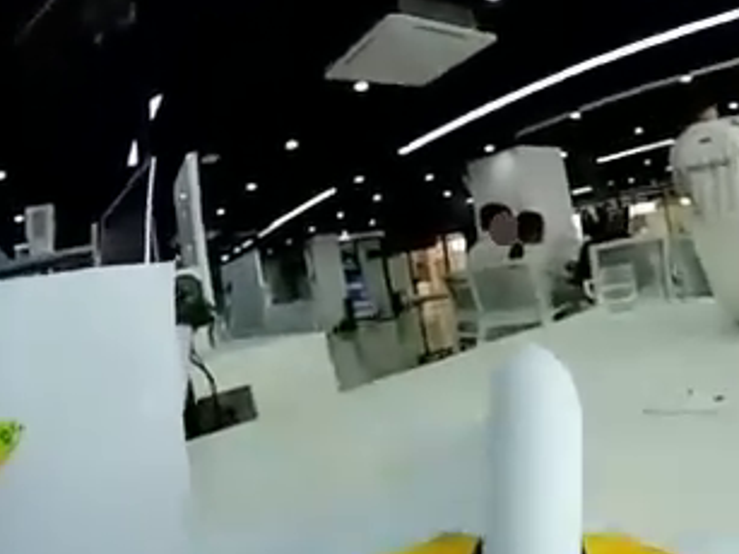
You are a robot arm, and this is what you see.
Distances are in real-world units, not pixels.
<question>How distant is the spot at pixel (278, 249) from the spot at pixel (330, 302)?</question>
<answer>Looks like 93 centimeters.</answer>
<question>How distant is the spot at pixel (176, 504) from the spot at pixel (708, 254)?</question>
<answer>Looks like 63 centimeters.</answer>
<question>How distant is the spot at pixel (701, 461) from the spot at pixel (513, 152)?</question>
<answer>Looks like 612 centimeters.</answer>
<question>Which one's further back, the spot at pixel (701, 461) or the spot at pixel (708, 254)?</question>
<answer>It's the spot at pixel (708, 254).</answer>
